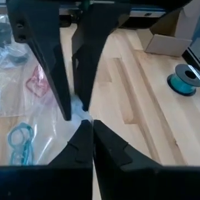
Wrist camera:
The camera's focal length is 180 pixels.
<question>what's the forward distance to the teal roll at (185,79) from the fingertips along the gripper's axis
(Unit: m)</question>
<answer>0.270 m forward.</answer>
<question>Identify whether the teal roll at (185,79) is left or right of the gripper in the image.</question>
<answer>It's right for the teal roll at (185,79).</answer>
